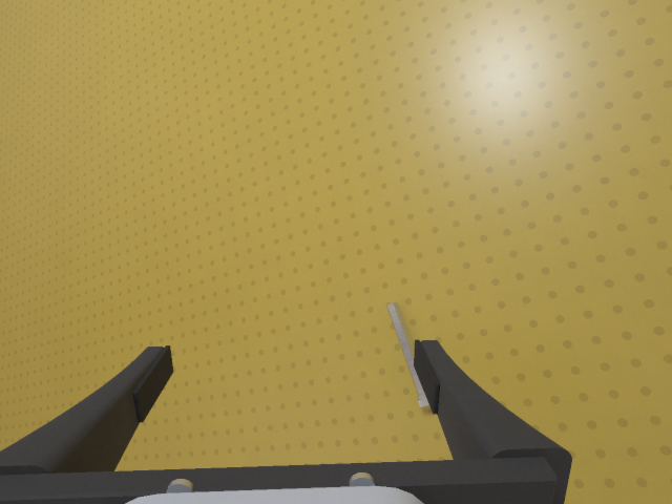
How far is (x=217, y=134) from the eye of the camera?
29.4cm

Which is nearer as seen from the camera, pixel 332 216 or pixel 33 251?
pixel 332 216

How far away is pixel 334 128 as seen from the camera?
247 millimetres

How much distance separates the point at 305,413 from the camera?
9.00 inches

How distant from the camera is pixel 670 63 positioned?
0.565 feet

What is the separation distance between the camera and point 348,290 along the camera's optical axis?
227 mm

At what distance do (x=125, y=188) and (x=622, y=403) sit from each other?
0.353 meters

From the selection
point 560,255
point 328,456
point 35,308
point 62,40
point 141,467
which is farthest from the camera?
point 62,40

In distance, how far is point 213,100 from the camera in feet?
0.990

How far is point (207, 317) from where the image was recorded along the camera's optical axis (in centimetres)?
27.3

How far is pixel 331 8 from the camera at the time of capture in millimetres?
262

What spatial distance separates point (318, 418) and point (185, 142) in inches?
8.66

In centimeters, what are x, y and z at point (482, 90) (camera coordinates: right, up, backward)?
(7.4, 8.2, -20.8)

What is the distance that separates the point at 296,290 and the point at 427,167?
0.102 meters

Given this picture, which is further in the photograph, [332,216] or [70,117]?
[70,117]

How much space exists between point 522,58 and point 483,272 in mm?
107

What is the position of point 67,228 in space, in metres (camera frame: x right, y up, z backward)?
(-0.240, 0.021, -0.368)
